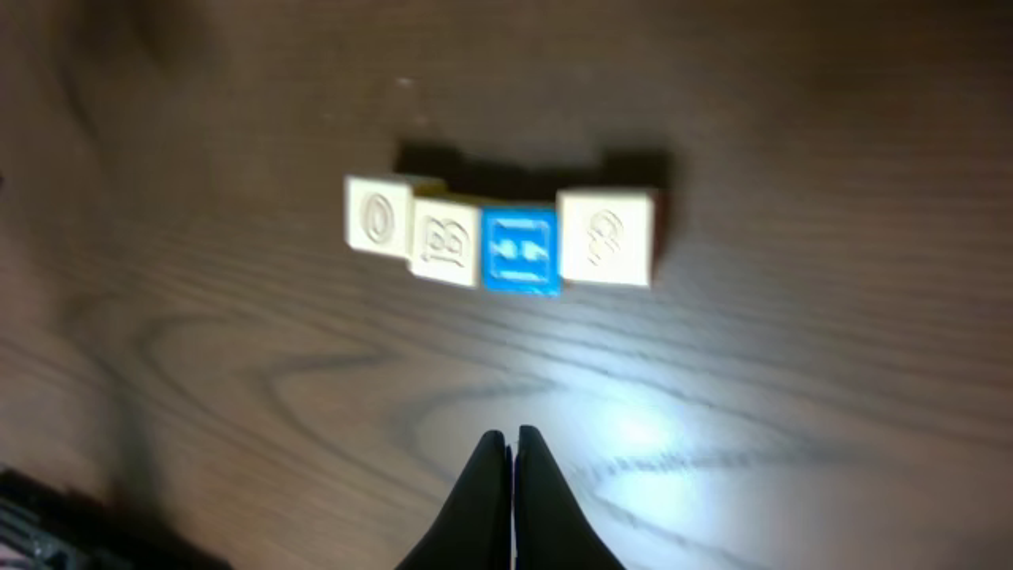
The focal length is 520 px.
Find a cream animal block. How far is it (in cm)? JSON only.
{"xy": [607, 214], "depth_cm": 16.7}
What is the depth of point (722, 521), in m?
0.206
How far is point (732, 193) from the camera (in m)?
0.179
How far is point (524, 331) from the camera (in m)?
0.224
